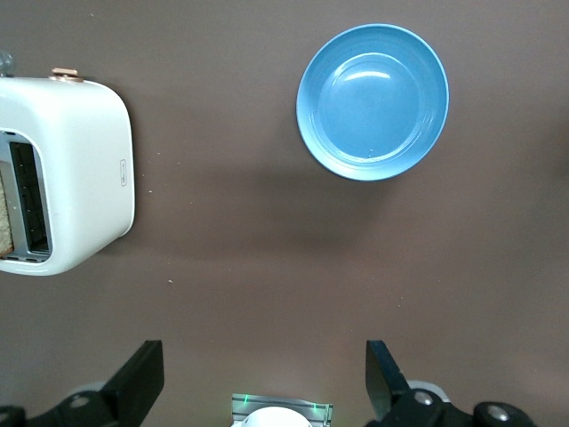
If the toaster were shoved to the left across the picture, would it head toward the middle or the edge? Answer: the edge
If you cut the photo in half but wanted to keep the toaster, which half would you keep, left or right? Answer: left
